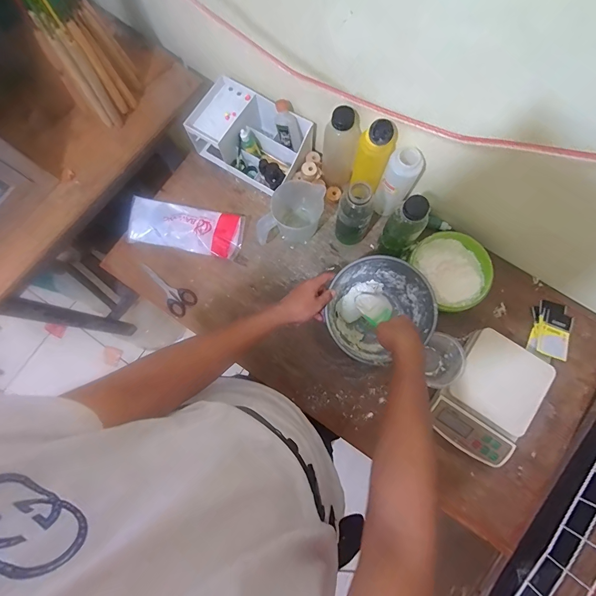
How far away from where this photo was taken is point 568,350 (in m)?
0.683

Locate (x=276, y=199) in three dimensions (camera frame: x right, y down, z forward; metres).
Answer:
(-0.048, -0.217, 0.751)

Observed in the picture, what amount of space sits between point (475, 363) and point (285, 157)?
1.948 feet

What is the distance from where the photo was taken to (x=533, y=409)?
61.3 centimetres

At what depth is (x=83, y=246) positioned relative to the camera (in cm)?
109.5

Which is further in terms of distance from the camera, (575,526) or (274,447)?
(575,526)

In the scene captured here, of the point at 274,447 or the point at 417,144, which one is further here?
the point at 417,144

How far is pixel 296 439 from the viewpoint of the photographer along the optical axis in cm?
47.0

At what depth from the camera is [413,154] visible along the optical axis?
58.3 cm

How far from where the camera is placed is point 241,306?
2.362 ft

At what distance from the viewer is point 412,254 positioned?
68.5 centimetres

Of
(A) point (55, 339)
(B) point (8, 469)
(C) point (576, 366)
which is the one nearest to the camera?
(B) point (8, 469)

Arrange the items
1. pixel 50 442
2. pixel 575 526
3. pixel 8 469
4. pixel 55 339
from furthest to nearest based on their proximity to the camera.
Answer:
pixel 55 339 → pixel 575 526 → pixel 50 442 → pixel 8 469

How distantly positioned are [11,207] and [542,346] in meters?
1.072

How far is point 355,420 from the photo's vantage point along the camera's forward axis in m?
0.674

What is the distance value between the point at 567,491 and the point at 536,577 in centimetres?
16.9

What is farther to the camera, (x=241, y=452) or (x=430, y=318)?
(x=430, y=318)

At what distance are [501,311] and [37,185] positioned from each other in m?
0.977

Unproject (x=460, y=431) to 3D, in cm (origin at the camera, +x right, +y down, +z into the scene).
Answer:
(30.6, 25.1, 64.1)

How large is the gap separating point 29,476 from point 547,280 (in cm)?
87.0

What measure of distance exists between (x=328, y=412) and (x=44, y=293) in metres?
1.276

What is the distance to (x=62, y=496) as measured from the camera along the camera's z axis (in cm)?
23.7

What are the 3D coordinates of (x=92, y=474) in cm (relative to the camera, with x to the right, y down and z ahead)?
(-16.0, 13.8, 26.6)
